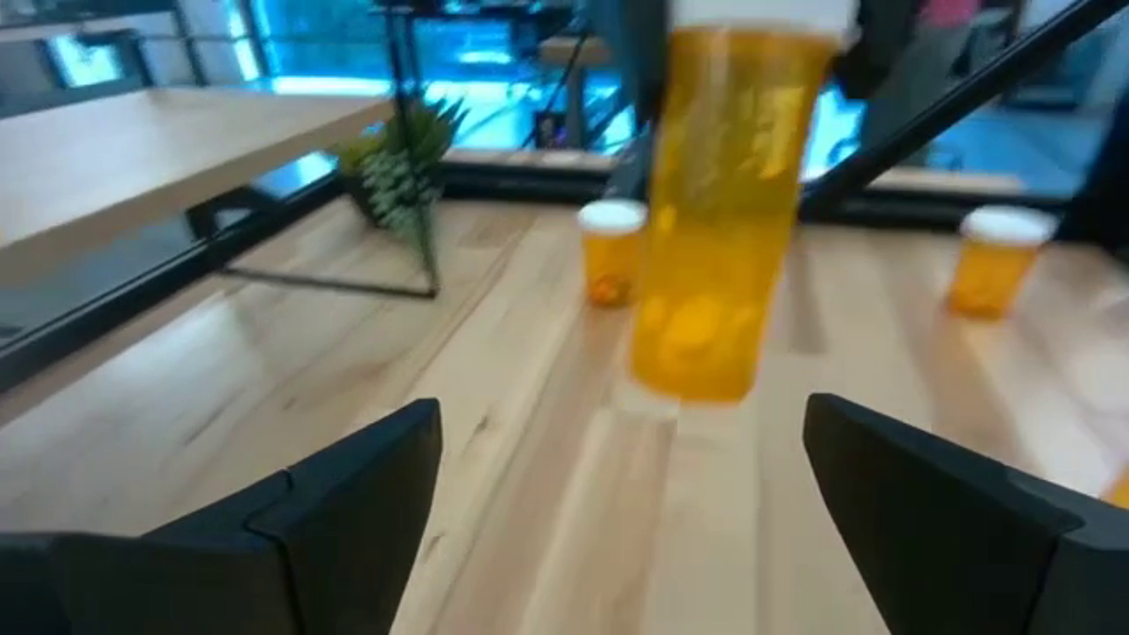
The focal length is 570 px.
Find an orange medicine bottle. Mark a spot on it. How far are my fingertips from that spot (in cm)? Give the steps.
Where the fingertips would meet: pixel (623, 422), depth: about 11.0 cm
Orange medicine bottle: pixel (724, 194), depth: about 8.5 cm
Ahead = object depth - fingertip depth = 8.5 - 11.0 = -2.5 cm
Right of the fingertips: about 1.3 cm
Down from the fingertips: about -3.8 cm
Straight-line distance = sqrt(ahead^2 + right^2 + down^2) = sqrt((-2.5)^2 + 1.3^2 + (-3.8)^2) = 4.7 cm
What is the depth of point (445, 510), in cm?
26.7
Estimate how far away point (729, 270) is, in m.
0.09
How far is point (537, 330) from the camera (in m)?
0.40
